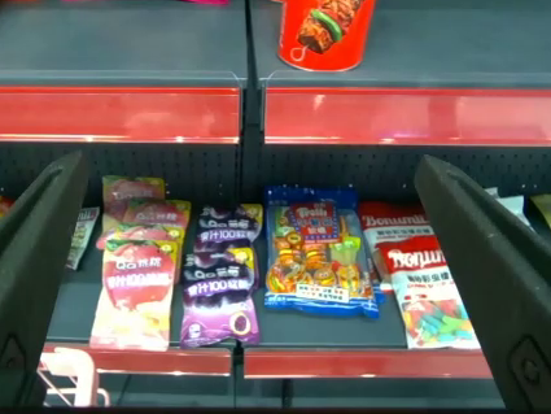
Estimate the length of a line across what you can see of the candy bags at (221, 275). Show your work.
True span ≈ 11.8 cm
Edge pixels: (181, 274), (258, 277)
Span in the image = √((258 - 181)² + (277 - 274)²) = 77 px
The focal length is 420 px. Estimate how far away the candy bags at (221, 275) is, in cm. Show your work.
Distance = focal length × true span / span in the image = 420 × 11.8 / 77 = 64.4 cm
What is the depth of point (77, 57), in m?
0.326
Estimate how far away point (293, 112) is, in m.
0.297
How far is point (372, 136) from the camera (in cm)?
30.0
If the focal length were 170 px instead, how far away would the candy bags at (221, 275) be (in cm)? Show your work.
Distance = focal length × true span / span in the image = 170 × 11.8 / 77 = 26.1 cm
